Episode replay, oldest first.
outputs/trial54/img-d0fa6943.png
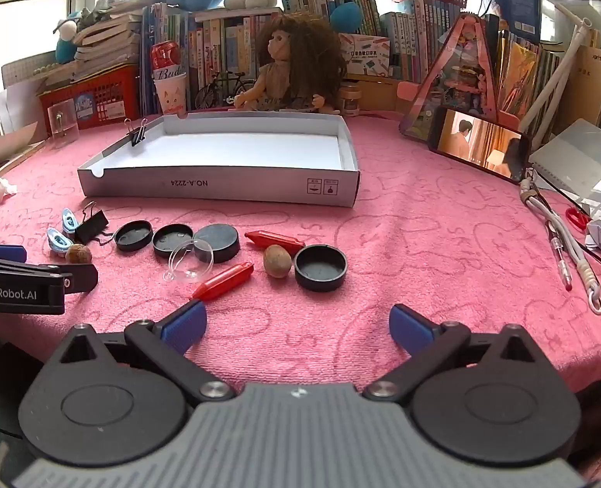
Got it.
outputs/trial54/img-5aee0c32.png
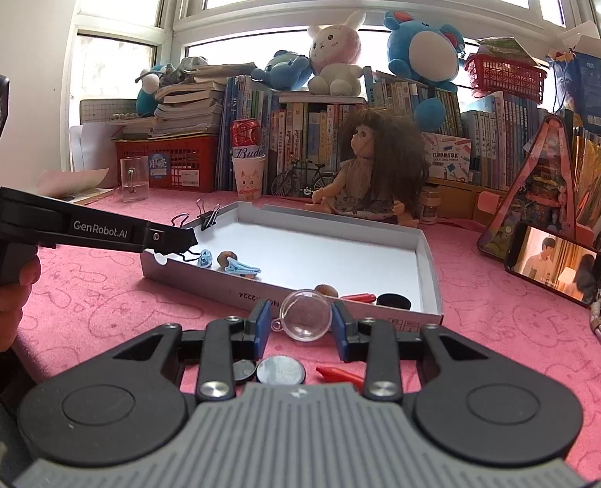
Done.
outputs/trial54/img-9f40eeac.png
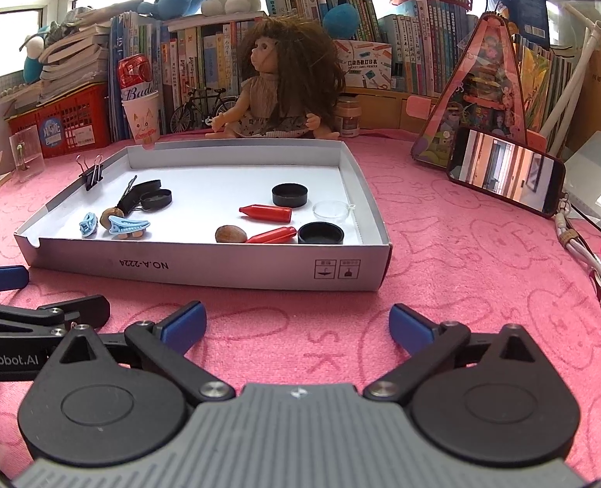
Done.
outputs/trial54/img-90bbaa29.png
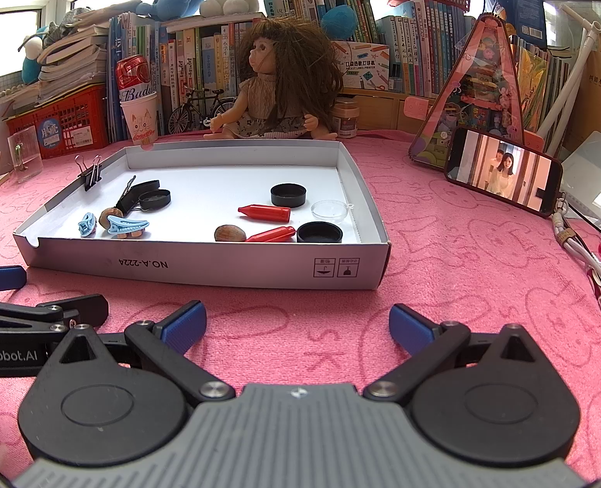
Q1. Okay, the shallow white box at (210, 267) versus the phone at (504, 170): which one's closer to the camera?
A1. shallow white box

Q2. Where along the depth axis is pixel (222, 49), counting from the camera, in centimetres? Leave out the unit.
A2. 47.5

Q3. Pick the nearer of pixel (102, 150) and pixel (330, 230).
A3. pixel (330, 230)

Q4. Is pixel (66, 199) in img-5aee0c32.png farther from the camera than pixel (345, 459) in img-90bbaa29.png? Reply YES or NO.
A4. YES

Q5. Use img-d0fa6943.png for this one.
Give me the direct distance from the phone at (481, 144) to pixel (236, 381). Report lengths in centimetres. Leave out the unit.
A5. 44.0

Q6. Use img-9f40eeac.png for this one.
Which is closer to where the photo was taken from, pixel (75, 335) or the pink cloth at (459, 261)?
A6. pixel (75, 335)

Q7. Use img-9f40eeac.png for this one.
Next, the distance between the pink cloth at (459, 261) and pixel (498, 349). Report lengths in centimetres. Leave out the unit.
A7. 15.4

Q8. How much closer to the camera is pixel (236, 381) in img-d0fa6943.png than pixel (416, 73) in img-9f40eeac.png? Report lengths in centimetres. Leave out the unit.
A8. 34.7

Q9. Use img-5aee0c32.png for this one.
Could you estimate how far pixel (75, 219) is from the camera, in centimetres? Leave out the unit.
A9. 10.0

